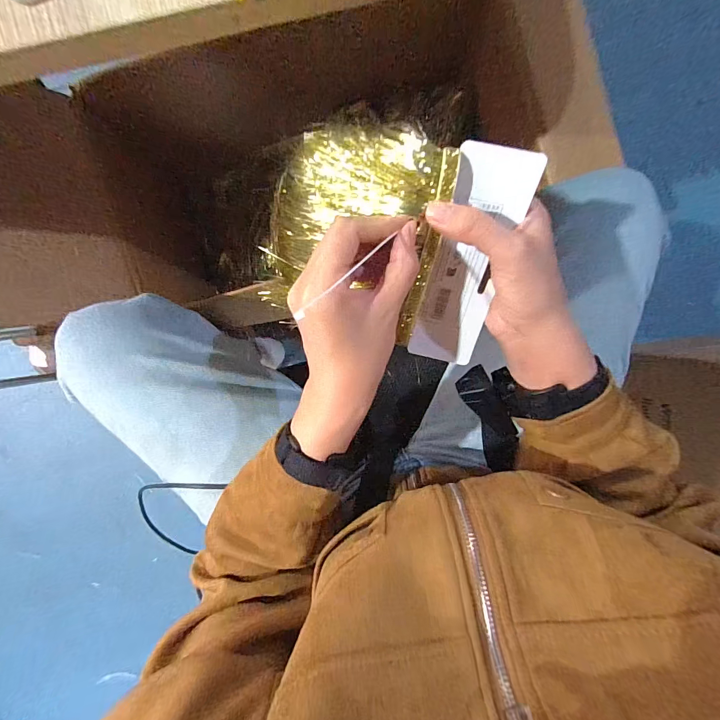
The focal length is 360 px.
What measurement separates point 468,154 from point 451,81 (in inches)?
22.88

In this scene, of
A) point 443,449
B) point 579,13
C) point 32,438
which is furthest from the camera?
point 32,438

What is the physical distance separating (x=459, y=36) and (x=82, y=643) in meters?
1.963

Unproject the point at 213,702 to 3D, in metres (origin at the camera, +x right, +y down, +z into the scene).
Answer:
(-0.083, 0.193, 0.202)

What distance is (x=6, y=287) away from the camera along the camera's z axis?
1.437 feet

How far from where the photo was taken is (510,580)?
203mm

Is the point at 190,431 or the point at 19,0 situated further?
the point at 190,431

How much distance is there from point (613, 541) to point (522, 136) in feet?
1.895

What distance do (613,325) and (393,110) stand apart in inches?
23.01

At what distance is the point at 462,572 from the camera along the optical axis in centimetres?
20.6

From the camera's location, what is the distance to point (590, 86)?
0.563m

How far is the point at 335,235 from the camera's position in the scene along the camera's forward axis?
213 mm

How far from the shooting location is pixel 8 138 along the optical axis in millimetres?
432

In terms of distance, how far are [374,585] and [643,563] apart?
0.478 feet

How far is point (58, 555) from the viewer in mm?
1221

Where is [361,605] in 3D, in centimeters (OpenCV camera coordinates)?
(0.1, 13.0, 19.0)

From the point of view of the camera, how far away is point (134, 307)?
1.415ft

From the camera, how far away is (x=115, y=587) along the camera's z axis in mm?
1290

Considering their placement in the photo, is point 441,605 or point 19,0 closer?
point 441,605

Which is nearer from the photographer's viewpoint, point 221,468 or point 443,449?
point 221,468

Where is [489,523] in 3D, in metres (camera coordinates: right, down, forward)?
(0.079, 0.101, 0.221)

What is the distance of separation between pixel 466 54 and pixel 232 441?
0.743 meters

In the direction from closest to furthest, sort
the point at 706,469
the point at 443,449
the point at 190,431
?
1. the point at 190,431
2. the point at 443,449
3. the point at 706,469
